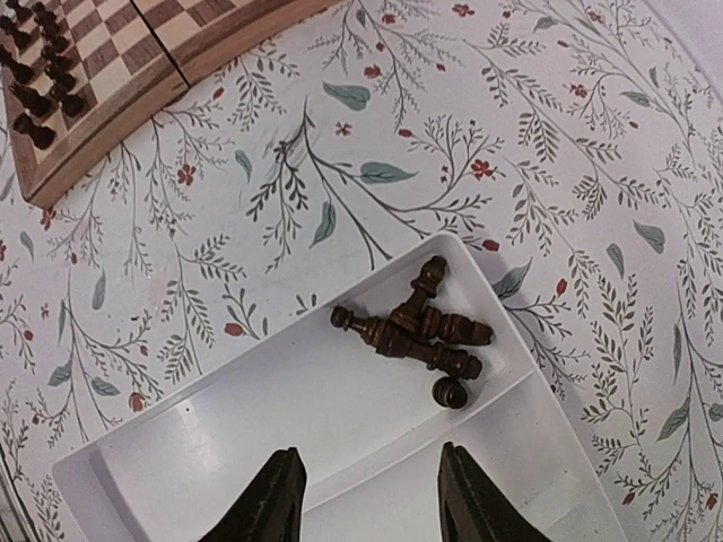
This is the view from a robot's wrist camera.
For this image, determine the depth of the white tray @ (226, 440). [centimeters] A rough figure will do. 19
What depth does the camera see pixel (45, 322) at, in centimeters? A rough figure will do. 20
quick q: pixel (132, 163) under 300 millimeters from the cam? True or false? true
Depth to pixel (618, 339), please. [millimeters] 201
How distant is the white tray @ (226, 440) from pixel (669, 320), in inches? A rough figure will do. 11
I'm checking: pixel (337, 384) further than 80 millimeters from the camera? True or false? true
